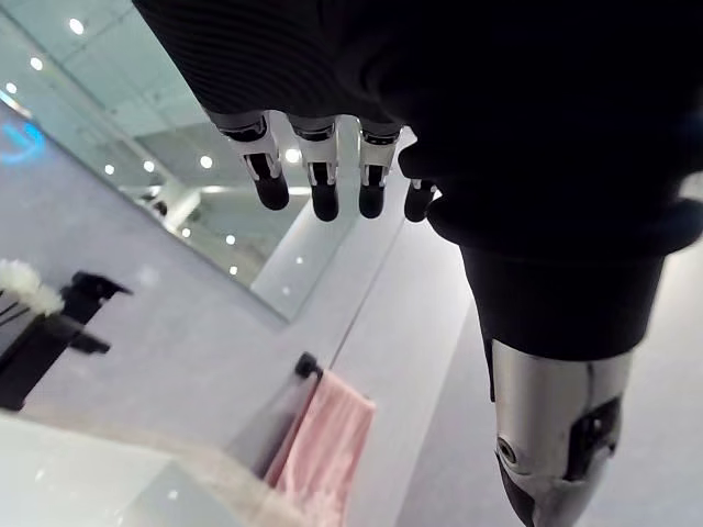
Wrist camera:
**Question:** Figure out whether the point at (x=514, y=453) or the point at (x=281, y=79) is nearer the camera.
**Answer:** Going with the point at (x=281, y=79).

**Question:** Of the point at (x=282, y=355) and the point at (x=145, y=118), is the latter farther from the camera?
**Answer:** no

**Question:** Would the point at (x=500, y=279) be farther from the viewpoint than the point at (x=203, y=445)?
**Answer:** no

**Question:** Quick one: depth of the point at (x=175, y=223), in inches?
**Answer:** I'd say 21.3 in.

